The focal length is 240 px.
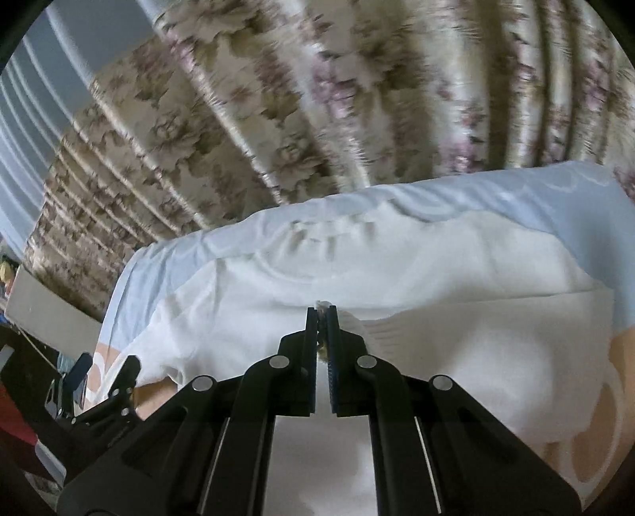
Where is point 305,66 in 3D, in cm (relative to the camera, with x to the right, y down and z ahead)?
(-2.1, -32.0, 33.0)

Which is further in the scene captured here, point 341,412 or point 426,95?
point 426,95

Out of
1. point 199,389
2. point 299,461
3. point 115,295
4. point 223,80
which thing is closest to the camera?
point 199,389

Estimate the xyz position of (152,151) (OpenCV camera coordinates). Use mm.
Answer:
(-357, -220, 406)

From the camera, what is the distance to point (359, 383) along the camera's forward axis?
0.072 metres

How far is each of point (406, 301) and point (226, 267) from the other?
226mm

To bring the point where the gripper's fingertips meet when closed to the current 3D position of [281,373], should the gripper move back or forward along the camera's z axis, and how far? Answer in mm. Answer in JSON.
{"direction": "back", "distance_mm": 57}

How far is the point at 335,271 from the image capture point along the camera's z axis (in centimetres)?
24.5

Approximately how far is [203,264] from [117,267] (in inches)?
48.14

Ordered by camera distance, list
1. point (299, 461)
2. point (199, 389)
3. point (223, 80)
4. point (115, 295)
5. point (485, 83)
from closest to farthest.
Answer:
point (199, 389), point (299, 461), point (485, 83), point (223, 80), point (115, 295)

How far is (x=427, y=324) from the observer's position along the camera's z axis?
169 mm

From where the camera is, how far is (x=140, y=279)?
1.288 ft

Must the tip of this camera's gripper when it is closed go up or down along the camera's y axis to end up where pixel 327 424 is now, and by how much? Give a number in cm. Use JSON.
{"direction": "down", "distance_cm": 10.0}

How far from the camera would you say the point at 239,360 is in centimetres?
22.8

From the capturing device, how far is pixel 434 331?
16.2cm

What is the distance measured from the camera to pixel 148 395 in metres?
0.242

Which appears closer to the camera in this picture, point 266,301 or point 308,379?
point 308,379

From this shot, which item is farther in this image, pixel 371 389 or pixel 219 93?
pixel 219 93

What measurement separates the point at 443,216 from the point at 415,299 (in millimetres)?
104

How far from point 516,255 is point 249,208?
63.5 centimetres

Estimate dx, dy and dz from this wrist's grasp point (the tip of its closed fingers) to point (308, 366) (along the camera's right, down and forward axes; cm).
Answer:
(-0.5, 0.4, -4.8)

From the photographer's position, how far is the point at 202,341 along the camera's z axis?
10.14 inches

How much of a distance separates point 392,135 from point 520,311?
0.383m

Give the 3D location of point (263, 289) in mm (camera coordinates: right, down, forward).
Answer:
(-60, 39, 266)

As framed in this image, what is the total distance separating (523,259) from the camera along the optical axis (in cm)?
16.7

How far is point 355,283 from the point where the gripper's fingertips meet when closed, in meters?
0.106

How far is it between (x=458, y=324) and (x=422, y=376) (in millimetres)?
46
